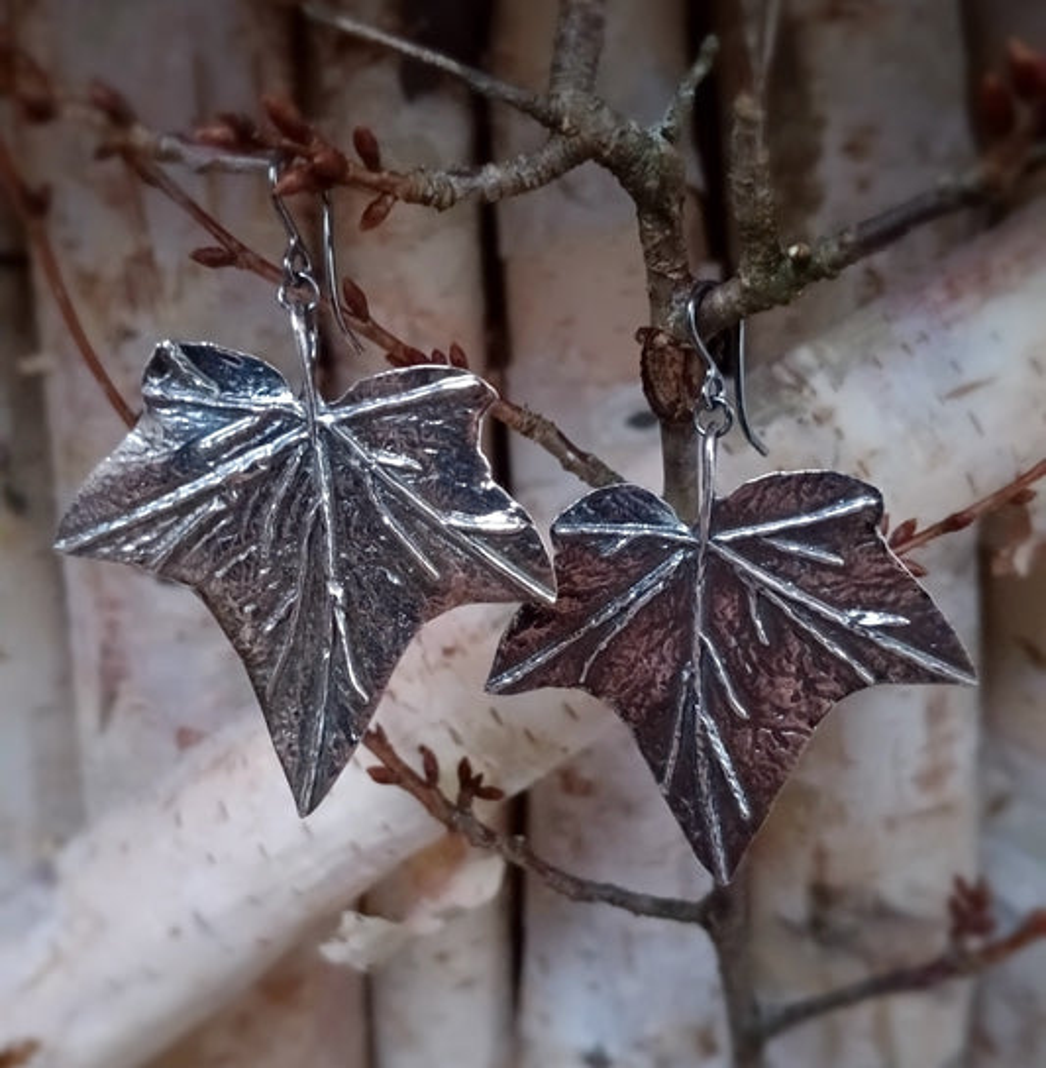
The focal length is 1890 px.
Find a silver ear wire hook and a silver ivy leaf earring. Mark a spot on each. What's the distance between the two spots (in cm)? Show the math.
Silver ear wire hook: pixel (301, 264), depth: about 17.1 cm
Silver ivy leaf earring: pixel (311, 517), depth: about 16.8 cm
Difference across the image: about 2.3 cm
Depth difference = 17.1 - 16.8 = 0.3 cm
Distance = sqrt(difference across the image^2 + depth difference^2) = sqrt(2.3^2 + 0.3^2) = 2.3 cm
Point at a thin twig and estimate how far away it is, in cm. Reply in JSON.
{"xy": [381, 334], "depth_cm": 17.9}
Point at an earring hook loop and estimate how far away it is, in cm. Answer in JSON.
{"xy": [719, 377], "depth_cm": 16.8}
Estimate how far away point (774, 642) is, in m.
0.169
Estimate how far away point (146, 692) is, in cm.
23.1
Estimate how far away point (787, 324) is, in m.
0.219
